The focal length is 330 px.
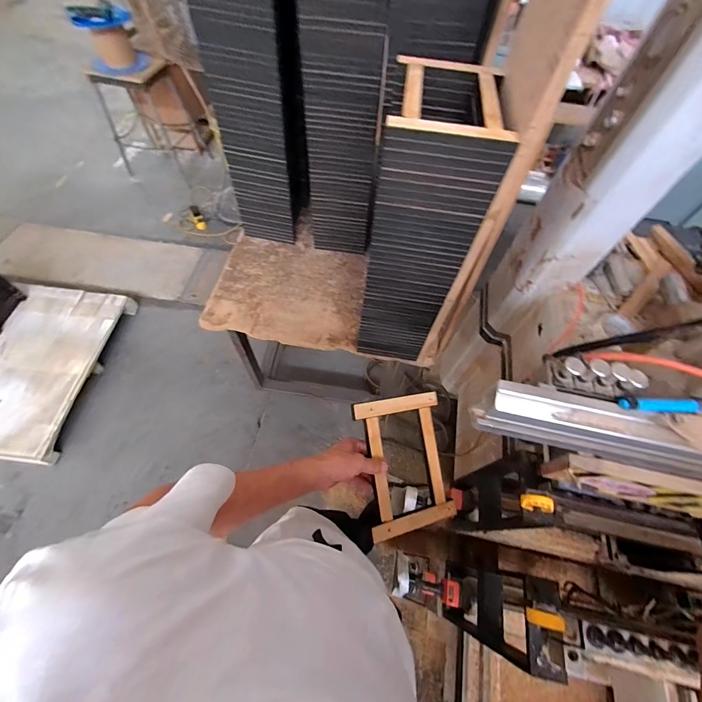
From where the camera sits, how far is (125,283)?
2064mm

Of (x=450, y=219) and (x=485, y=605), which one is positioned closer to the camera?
(x=450, y=219)

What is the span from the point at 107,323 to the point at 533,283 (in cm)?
199.9

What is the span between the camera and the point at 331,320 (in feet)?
3.57

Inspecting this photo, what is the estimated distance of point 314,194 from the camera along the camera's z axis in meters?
1.06

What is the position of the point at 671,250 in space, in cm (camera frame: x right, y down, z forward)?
(91.7, -28.6, 95.3)

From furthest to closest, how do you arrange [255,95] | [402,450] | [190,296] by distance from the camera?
[190,296] → [402,450] → [255,95]

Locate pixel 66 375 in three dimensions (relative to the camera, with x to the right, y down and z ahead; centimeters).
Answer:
(-140.9, 12.1, 165.0)

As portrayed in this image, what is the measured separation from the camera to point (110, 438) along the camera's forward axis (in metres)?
1.74

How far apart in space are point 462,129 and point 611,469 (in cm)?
53.0

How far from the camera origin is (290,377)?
69.10 inches

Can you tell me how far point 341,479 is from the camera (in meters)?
0.54

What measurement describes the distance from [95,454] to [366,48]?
2.05 meters

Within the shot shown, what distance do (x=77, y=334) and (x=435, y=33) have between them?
2082 mm

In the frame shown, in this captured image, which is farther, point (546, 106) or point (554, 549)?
point (554, 549)

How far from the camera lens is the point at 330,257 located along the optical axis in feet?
4.06

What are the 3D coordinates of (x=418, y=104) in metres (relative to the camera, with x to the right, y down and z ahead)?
(0.099, -0.363, 0.489)

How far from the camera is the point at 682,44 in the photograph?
0.55 m

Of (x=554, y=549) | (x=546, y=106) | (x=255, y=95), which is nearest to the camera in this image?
(x=546, y=106)

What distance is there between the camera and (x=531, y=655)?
0.52m

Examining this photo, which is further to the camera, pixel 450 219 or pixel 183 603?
pixel 450 219

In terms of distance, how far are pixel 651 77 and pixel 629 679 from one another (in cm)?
173.8

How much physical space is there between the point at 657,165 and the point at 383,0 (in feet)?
2.06
